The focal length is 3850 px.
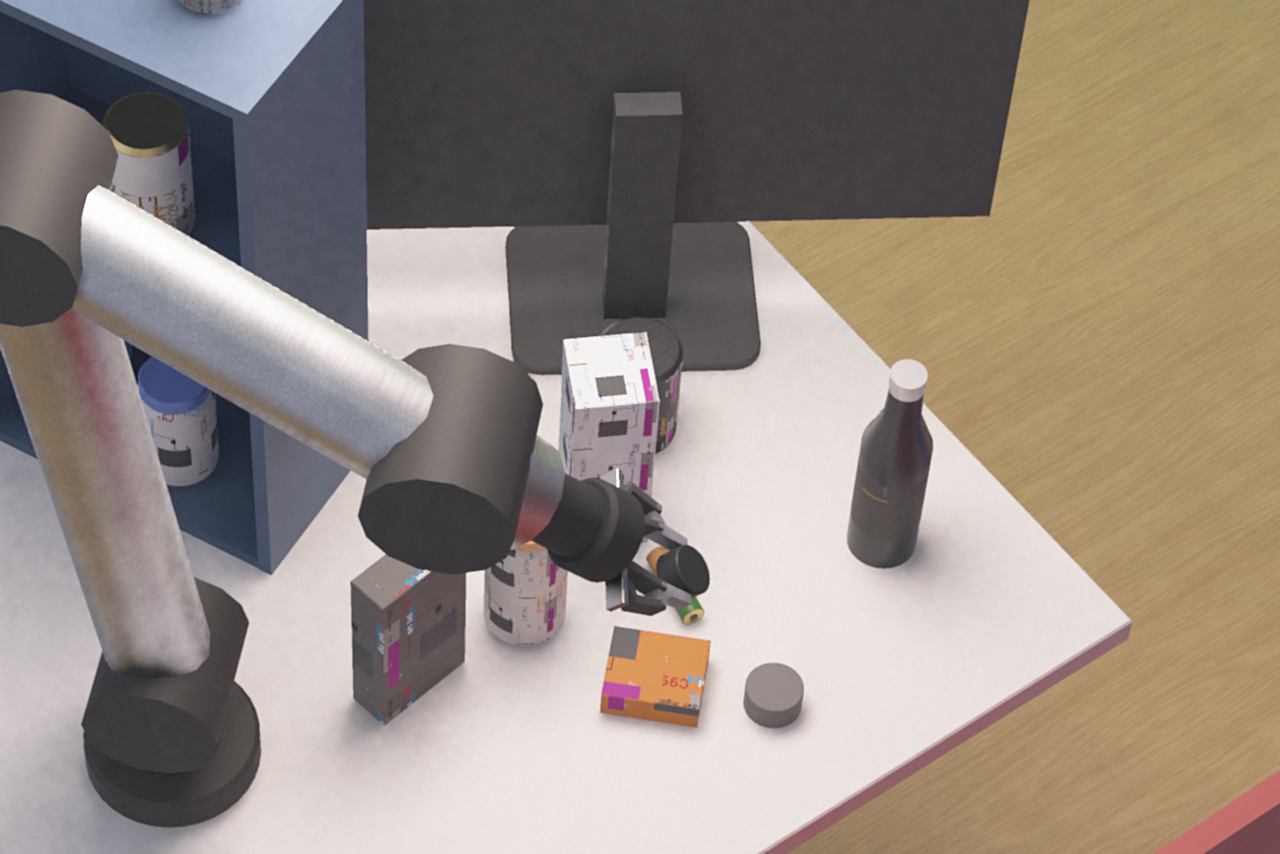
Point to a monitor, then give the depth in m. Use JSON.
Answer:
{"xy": [675, 142], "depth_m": 3.216}

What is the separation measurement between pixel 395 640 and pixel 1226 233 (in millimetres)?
1928

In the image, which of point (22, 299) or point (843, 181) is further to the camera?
point (843, 181)

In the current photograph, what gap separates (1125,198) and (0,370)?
1.877 meters

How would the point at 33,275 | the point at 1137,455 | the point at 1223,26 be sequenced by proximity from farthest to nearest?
1. the point at 1223,26
2. the point at 1137,455
3. the point at 33,275

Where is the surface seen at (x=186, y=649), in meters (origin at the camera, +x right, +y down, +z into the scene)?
(-0.347, 0.170, 2.951)

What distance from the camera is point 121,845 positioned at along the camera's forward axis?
120.80 inches

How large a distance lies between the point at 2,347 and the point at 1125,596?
1.990 meters

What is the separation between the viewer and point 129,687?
295.4 centimetres

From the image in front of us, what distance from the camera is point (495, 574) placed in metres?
3.129

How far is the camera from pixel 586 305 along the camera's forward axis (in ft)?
11.182

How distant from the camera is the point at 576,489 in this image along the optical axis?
2.700 m

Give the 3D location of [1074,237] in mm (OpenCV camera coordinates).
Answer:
(530, -231, 4697)

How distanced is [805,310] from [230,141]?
596mm

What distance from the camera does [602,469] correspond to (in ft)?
10.414

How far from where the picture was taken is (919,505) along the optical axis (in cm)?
321.1

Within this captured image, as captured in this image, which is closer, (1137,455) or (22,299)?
(22,299)

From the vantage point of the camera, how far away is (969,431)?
451.1 centimetres
